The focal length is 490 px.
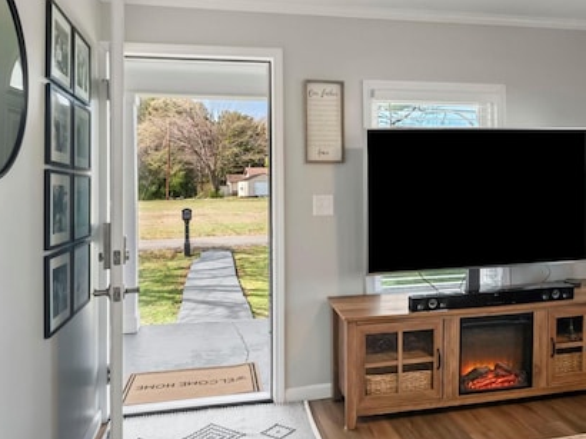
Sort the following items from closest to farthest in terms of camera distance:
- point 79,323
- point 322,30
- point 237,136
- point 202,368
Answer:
1. point 79,323
2. point 322,30
3. point 202,368
4. point 237,136

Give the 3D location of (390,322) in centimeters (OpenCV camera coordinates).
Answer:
(56, 58, 277)

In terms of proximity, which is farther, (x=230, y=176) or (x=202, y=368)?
(x=230, y=176)

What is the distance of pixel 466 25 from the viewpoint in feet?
10.7

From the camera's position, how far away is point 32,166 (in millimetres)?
1838

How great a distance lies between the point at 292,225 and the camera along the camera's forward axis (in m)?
3.11

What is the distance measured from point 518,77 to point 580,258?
4.31 feet

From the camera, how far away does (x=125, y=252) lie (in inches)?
82.5

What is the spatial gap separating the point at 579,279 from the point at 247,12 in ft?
9.63

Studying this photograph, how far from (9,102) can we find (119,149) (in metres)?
0.46

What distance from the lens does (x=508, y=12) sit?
3.19 m

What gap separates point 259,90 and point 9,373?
353cm

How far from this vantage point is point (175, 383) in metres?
3.47

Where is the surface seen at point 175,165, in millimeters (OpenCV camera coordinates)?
(-1158, -545, 4889)

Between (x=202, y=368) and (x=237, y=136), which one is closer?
(x=202, y=368)

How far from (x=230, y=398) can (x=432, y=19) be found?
2.84 m

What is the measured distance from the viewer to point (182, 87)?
4338 millimetres

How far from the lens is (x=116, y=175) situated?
1986mm

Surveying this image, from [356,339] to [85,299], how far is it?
1.44m

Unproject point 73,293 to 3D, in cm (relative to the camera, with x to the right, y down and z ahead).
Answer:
(-100, 34, 232)

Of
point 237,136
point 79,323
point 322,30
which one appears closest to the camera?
point 79,323

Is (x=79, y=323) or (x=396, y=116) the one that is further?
(x=396, y=116)

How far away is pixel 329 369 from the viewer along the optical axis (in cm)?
321
